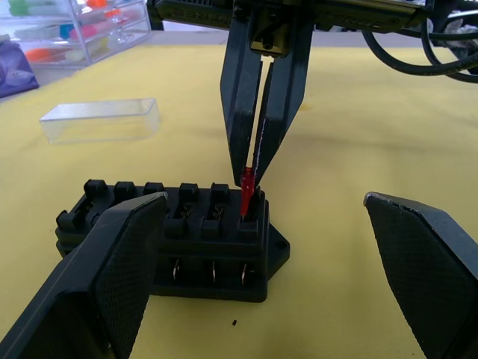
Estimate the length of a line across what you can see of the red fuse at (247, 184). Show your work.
True size: about 2.0 cm
Opposite edges: (247, 214), (248, 168)
Size in the image = sqrt((248 - 247)^2 + (214 - 168)^2) = 46 px
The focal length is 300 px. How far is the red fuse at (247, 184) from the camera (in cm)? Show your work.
Depth = focal length * true size / size in the image = 300 * 2.0 / 46 = 13.0 cm
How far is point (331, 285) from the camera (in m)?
0.127
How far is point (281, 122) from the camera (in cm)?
11.4
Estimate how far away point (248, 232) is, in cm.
11.6
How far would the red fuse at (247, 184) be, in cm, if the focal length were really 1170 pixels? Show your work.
Depth = focal length * true size / size in the image = 1170 * 2.0 / 46 = 50.9 cm
